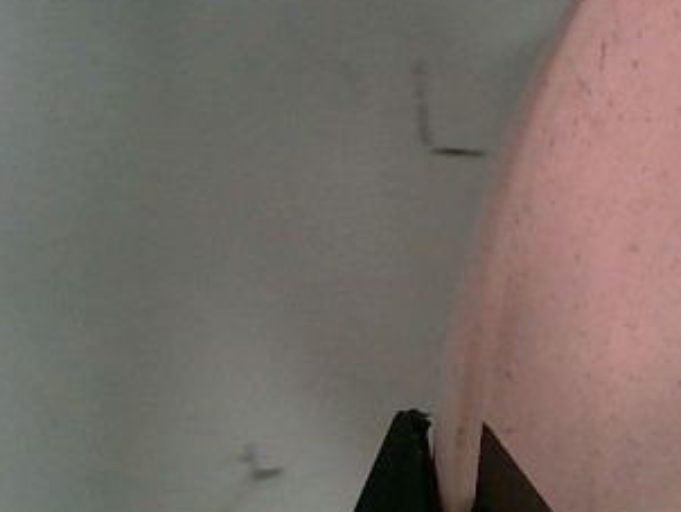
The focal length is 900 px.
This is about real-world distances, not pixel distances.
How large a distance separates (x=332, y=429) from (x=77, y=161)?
0.335 ft

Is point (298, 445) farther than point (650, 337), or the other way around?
point (298, 445)

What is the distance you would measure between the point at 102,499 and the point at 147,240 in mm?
69

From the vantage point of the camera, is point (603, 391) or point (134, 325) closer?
point (603, 391)

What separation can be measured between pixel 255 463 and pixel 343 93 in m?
0.112

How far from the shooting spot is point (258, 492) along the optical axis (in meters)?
0.240

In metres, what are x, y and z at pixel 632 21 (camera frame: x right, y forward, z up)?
(0.044, 0.134, 0.035)

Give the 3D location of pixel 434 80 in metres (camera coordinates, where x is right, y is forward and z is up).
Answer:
(0.029, 0.282, 0.055)

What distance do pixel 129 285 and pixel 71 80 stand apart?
61 mm

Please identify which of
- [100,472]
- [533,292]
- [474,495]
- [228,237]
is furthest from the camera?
[228,237]

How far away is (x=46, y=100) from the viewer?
24.9 cm

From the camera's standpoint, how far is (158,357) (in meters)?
0.241

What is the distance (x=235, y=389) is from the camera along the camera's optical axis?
24.5 centimetres

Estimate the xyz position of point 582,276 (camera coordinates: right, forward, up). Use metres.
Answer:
(0.035, 0.130, -0.003)

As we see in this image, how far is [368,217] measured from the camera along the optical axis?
0.872 feet

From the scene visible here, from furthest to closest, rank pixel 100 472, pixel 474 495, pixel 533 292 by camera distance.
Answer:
pixel 100 472 > pixel 533 292 > pixel 474 495

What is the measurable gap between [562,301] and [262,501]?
0.137 m

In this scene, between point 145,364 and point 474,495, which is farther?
point 145,364

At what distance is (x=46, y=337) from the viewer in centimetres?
23.5

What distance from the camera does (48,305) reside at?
0.237 meters

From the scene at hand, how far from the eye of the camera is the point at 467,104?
0.930ft

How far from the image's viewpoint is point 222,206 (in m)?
0.255

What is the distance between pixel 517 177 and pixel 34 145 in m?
0.184
